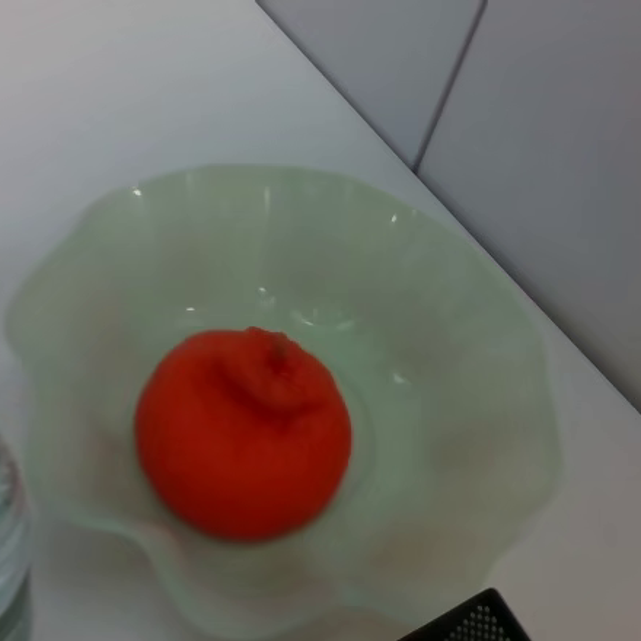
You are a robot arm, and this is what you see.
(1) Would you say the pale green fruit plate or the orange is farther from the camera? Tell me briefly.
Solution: The pale green fruit plate.
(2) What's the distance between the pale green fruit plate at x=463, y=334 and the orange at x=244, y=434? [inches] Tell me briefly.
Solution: Straight line: 5.3in.
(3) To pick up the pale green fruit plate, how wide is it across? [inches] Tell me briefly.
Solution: I'd say 8.7in.
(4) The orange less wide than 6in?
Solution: Yes
